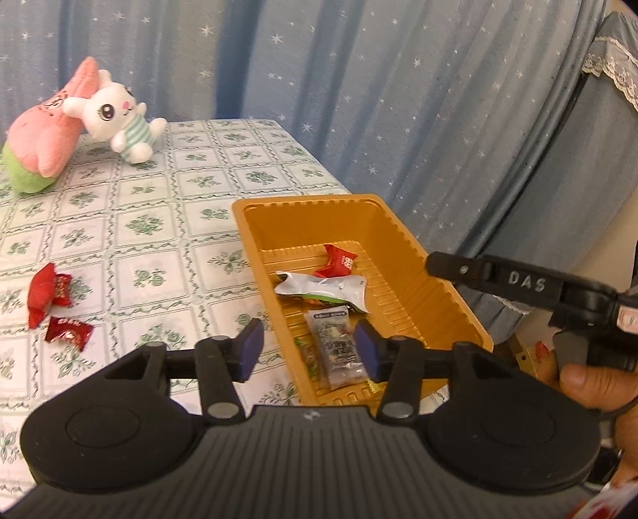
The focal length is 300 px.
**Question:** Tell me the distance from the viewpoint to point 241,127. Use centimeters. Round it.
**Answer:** ~64 centimeters

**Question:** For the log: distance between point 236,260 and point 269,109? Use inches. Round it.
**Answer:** ~22 inches

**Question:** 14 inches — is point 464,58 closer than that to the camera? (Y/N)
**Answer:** N

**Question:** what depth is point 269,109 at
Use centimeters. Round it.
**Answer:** ~74 centimeters

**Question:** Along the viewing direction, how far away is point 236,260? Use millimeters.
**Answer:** ~357 millimeters

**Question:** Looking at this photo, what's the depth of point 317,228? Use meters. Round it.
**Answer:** ~0.40 meters

